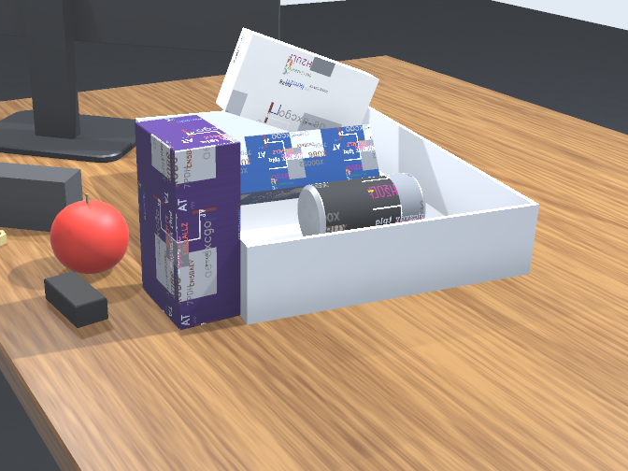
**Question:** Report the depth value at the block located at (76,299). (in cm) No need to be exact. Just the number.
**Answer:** 78

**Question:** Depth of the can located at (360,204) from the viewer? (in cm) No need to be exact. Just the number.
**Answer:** 91

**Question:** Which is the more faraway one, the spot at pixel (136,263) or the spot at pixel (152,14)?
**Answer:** spot at pixel (152,14)

